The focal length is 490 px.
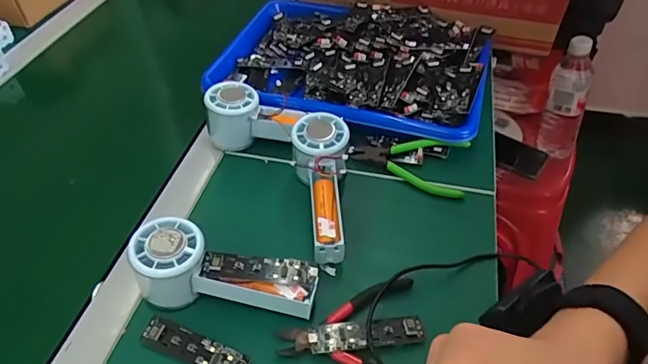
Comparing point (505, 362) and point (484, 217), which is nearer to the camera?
point (505, 362)

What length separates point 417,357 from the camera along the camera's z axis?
377mm

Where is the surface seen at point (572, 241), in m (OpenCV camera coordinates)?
(0.754, 0.182, 1.479)

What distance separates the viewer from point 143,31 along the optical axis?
1024mm

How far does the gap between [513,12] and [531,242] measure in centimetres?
42.5

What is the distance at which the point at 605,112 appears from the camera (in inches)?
67.28

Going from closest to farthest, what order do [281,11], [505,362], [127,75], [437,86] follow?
1. [505,362]
2. [437,86]
3. [281,11]
4. [127,75]

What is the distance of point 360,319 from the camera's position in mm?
389

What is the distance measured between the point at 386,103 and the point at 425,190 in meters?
0.11

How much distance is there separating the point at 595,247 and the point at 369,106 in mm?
1239

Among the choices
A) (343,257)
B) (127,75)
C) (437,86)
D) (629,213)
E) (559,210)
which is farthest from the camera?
(629,213)

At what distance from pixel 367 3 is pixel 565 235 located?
1111mm

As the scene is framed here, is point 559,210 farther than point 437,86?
Yes

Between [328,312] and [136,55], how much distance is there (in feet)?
2.76

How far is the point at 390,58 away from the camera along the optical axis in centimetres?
60.9

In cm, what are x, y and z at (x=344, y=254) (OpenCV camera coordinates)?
(1.8, 6.5, 43.5)

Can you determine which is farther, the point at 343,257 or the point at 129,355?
the point at 343,257

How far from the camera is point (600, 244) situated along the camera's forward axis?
4.834 ft

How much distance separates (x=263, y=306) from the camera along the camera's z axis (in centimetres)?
39.8

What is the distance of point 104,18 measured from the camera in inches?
38.03

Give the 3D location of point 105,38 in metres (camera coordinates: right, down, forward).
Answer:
(-0.444, -0.292, 0.988)

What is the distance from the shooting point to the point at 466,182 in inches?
20.13

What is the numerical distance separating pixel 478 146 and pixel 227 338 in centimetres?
32.8
